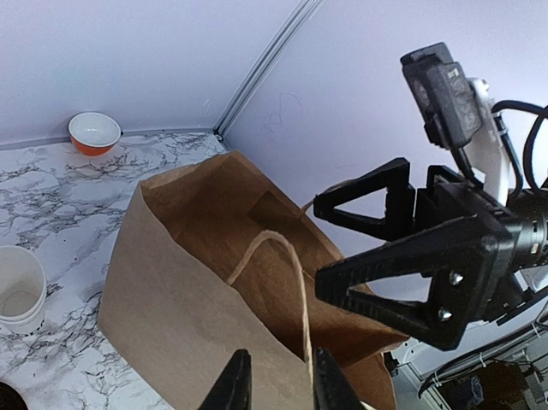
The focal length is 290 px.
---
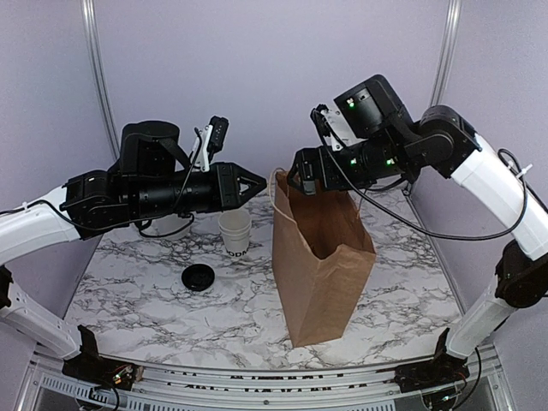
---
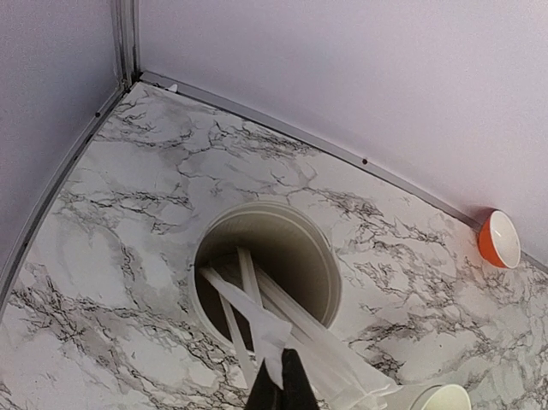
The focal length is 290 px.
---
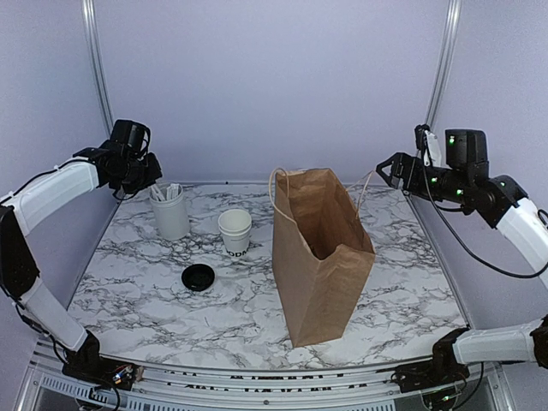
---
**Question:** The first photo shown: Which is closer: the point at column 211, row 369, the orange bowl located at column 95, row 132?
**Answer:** The point at column 211, row 369.

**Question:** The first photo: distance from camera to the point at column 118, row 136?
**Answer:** Around 53.6 centimeters.

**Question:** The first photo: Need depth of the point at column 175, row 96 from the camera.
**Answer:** Around 67.7 centimeters.

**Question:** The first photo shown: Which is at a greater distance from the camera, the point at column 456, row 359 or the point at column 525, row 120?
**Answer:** The point at column 456, row 359.

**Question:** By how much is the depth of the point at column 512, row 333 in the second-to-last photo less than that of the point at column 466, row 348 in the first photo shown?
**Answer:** 16.9 centimeters.

